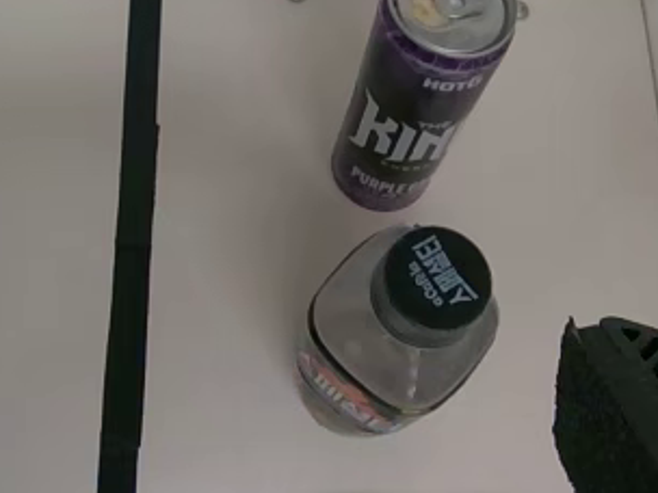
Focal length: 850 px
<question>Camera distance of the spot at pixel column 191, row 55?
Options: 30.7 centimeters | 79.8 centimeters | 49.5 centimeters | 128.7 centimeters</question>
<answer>49.5 centimeters</answer>
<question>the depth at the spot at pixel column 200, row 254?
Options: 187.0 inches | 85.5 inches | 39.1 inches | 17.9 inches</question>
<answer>17.9 inches</answer>
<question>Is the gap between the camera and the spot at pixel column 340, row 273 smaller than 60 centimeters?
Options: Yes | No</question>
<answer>Yes</answer>
